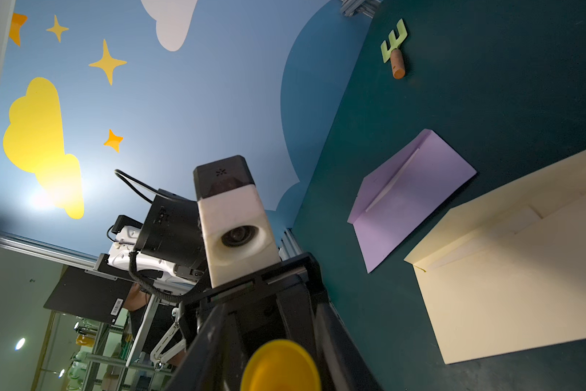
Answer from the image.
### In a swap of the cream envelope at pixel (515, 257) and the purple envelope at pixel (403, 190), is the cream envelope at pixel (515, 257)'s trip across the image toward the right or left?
Left.

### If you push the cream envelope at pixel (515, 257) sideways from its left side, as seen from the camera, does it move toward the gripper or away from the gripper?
Away from the gripper.

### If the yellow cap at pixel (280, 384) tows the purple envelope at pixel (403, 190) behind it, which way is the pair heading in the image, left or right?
Left.

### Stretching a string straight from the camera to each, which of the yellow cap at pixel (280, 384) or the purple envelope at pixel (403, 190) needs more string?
The purple envelope.

